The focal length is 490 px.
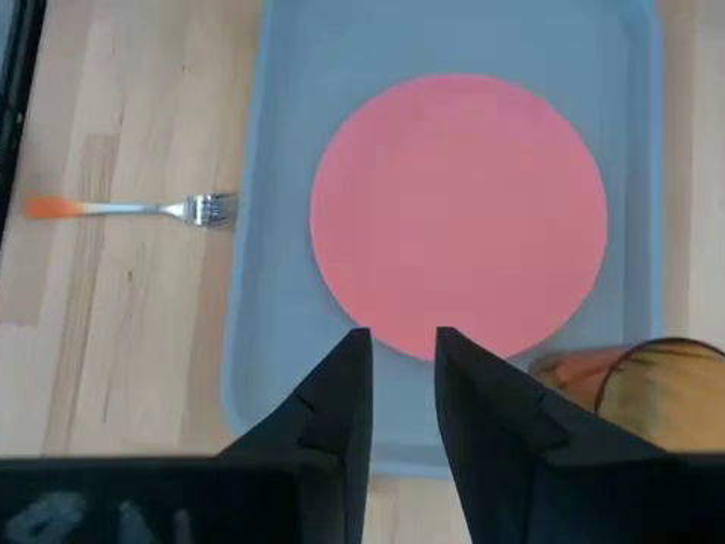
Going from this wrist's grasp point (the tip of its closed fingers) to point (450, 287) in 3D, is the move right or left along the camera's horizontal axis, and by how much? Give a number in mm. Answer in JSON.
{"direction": "right", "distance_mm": 68}

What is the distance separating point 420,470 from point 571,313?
18.1 centimetres

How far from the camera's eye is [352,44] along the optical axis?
1.499 ft

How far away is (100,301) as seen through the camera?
16.79 inches

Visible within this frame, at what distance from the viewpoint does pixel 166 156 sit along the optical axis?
443 millimetres

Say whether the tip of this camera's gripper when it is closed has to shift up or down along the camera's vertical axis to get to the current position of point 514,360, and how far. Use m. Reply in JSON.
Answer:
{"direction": "down", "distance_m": 0.058}

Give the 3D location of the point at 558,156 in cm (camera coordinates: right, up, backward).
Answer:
(17.2, 10.2, -43.2)

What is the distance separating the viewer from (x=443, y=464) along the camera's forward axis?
0.406 m

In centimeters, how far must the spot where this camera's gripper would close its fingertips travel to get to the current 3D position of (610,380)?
22.4

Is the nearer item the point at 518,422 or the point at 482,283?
the point at 518,422

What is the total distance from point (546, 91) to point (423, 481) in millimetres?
367

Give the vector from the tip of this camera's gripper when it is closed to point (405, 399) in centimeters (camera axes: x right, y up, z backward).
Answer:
(2.9, -9.0, -30.7)

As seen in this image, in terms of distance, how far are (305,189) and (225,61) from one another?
0.148 meters

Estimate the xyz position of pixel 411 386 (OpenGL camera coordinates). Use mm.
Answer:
(42, -98, -419)

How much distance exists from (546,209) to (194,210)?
12.29 inches

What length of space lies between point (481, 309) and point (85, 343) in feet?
1.142

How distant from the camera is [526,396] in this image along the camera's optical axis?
0.245ft

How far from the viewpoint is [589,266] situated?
0.414m

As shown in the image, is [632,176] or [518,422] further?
[632,176]

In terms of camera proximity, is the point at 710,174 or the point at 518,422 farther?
the point at 710,174

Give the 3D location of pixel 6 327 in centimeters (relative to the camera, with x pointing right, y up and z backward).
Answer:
(-32.0, -4.9, -42.3)

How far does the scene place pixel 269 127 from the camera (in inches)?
17.47

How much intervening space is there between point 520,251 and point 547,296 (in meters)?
0.045

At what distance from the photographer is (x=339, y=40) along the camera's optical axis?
1.500ft

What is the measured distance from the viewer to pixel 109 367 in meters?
0.420
